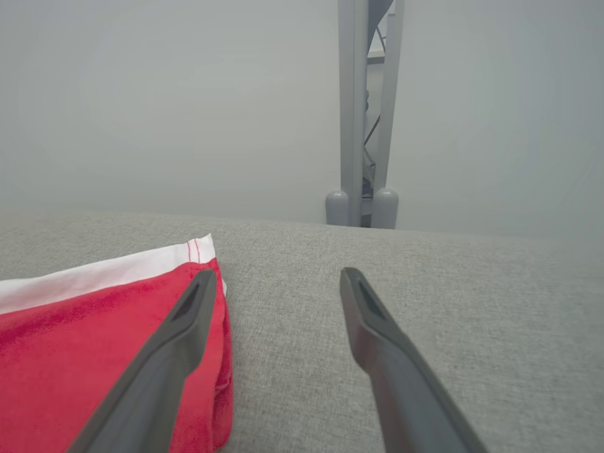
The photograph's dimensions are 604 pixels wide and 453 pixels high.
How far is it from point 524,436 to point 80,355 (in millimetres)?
186

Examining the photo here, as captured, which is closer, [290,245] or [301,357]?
[301,357]

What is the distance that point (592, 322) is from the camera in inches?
6.08

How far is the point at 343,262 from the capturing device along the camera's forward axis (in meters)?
0.20

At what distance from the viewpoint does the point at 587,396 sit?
124 millimetres

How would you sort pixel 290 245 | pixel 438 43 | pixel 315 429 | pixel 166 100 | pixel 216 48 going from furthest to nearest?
pixel 166 100
pixel 216 48
pixel 438 43
pixel 290 245
pixel 315 429

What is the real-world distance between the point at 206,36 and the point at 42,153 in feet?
1.49

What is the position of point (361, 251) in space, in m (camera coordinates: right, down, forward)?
(0.040, 0.017, 0.215)

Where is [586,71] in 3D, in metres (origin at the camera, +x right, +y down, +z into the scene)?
(0.318, -0.173, 0.375)

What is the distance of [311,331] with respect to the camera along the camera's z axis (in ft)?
0.52

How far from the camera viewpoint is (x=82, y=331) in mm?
141

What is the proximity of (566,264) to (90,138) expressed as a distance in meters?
0.69

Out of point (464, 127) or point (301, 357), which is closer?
point (301, 357)

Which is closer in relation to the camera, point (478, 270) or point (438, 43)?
point (478, 270)

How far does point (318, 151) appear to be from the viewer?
0.49 metres

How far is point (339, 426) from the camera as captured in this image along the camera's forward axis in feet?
0.39

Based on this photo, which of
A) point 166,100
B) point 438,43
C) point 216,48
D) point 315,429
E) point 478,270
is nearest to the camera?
point 315,429

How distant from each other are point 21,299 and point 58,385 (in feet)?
0.21

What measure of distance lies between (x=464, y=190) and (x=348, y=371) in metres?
0.43

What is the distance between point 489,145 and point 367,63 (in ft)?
0.65

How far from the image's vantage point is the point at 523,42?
0.37m

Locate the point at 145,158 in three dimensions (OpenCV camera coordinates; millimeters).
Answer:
(-288, -126, 560)

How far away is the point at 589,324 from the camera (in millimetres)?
154
